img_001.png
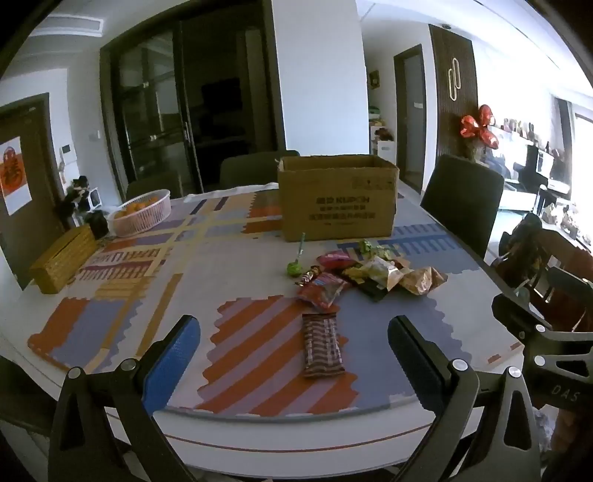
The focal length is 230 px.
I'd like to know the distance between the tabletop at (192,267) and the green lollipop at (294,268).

21.7 centimeters.

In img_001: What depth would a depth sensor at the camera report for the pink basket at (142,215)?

60.0 centimeters.

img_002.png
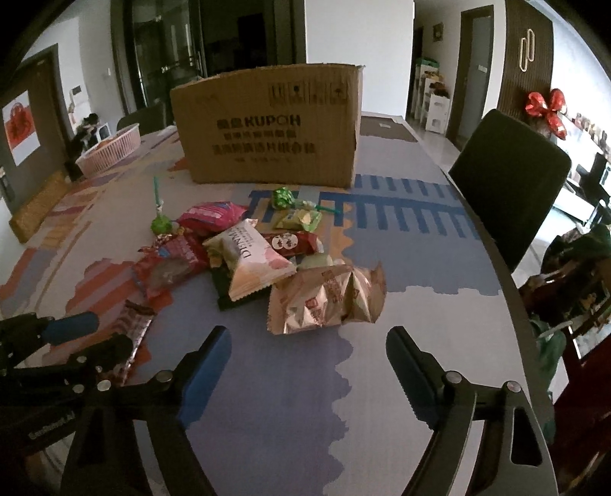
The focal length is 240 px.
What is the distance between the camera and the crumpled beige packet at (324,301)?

14.2 centimeters.

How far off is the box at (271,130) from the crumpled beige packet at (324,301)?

20.3 centimeters.

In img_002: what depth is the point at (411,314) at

17.0 centimeters.

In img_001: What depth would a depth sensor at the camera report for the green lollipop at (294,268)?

37.5 centimeters.

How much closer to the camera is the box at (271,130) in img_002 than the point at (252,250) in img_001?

23.4 centimeters.

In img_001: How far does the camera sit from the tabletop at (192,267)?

43.6 centimeters.

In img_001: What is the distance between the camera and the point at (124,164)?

156.4 centimeters.

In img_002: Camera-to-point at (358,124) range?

22.4 centimeters.

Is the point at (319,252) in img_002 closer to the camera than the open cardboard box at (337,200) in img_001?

Yep.

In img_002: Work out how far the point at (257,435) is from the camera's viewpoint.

11.5 centimeters.

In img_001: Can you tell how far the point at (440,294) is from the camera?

30.9 centimeters.

